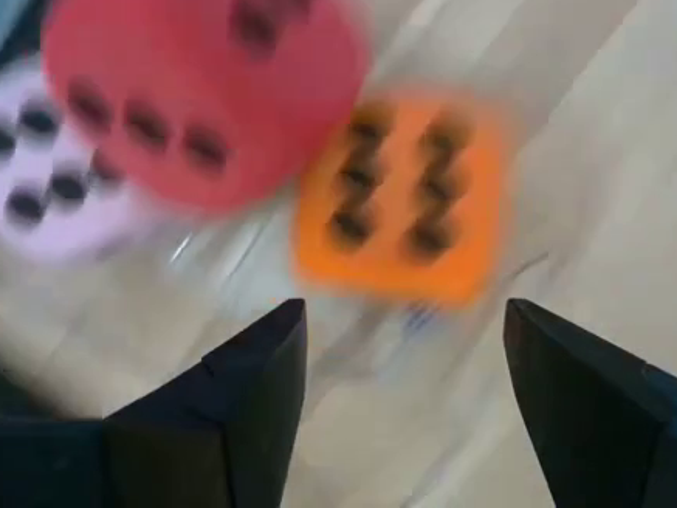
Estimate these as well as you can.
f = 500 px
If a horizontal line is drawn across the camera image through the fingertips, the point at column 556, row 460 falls below it.
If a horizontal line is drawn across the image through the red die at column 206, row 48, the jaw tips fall below it.
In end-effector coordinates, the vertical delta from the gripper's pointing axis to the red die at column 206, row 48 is 57 mm up.
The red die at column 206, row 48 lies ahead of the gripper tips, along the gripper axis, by 73 mm.
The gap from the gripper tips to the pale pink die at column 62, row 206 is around 174 mm.
